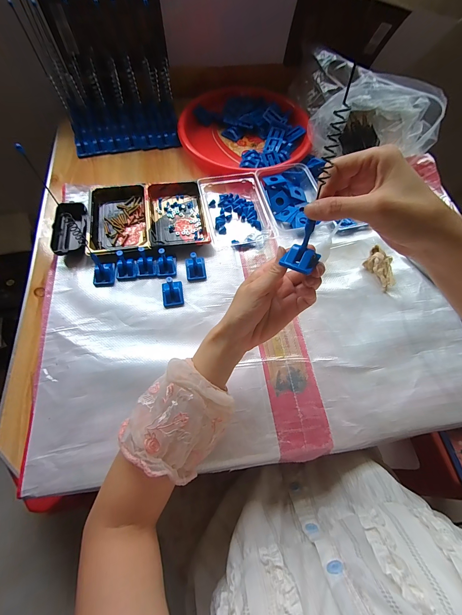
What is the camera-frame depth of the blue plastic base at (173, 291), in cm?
42.5
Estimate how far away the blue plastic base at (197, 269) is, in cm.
44.9
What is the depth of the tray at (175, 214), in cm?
50.9
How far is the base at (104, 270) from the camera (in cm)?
43.9
